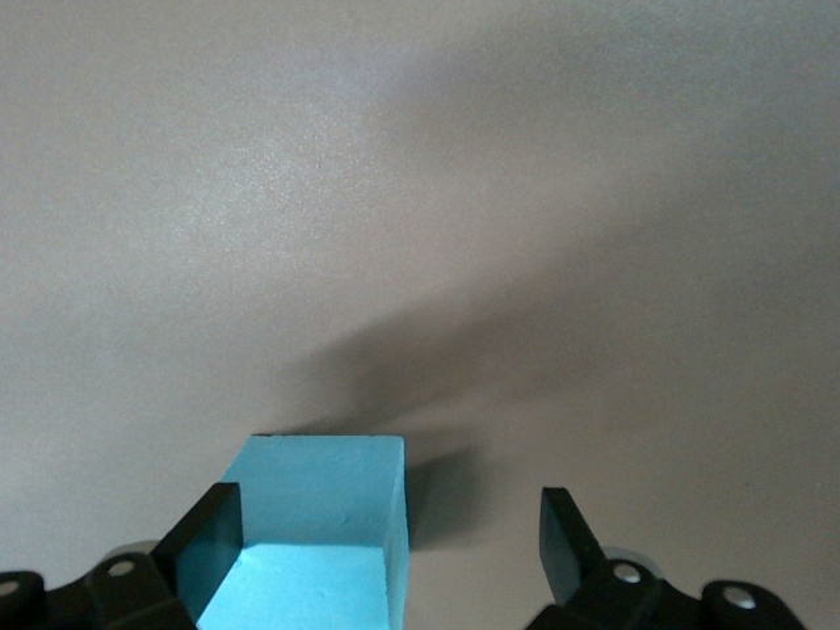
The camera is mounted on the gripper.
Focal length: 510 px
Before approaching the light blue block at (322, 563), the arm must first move two centimetres to the left and one centimetre down.
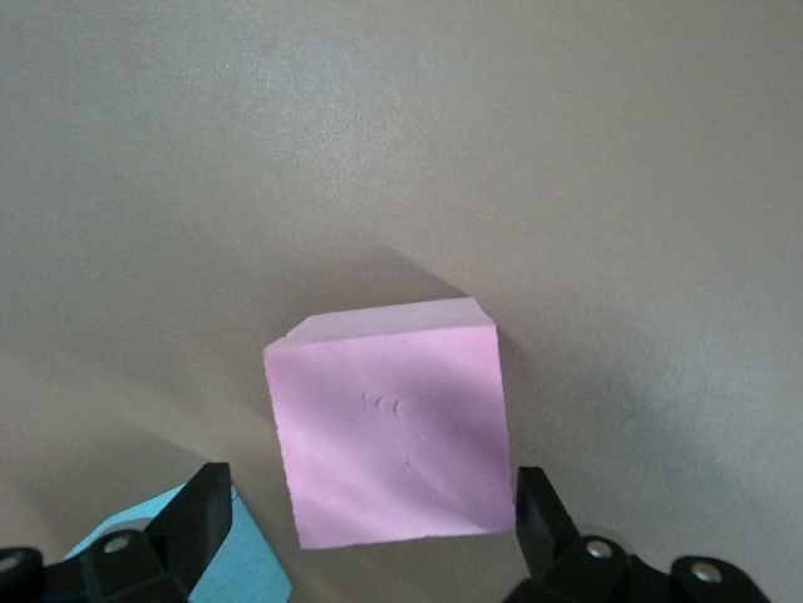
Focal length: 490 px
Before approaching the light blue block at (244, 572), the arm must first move five centimetres to the left and four centimetres down.
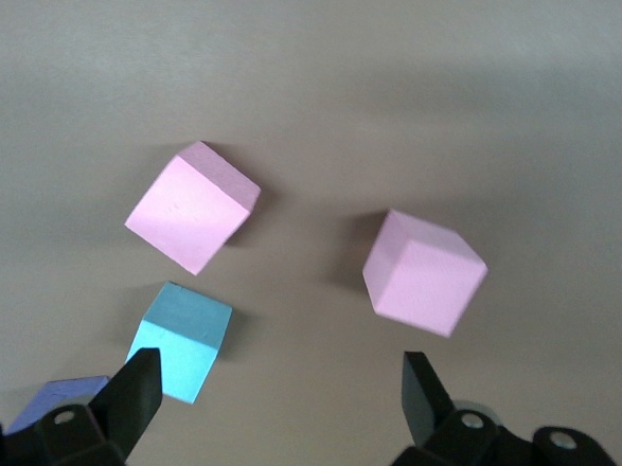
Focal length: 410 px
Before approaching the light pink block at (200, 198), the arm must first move six centimetres to the left and six centimetres up.
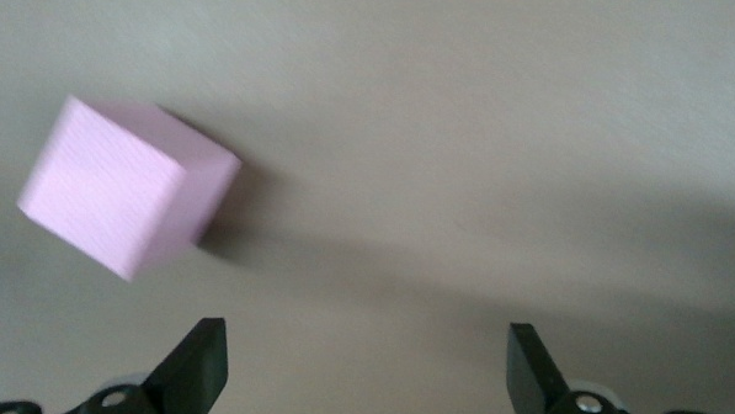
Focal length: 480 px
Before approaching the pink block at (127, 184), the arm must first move eleven centimetres to the left and five centimetres up.
